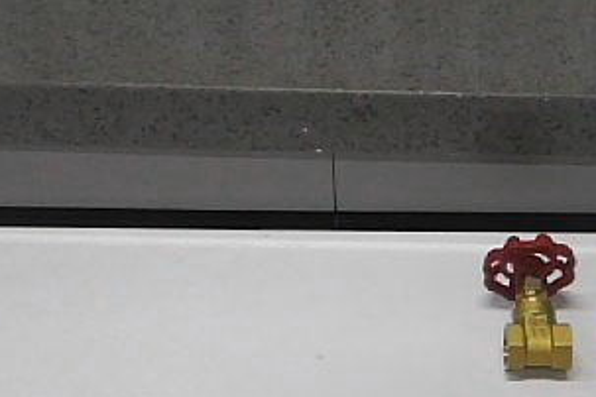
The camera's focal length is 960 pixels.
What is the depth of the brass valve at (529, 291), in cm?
54.0
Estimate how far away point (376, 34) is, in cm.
60.0
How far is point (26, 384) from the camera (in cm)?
49.0
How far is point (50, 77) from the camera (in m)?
0.542
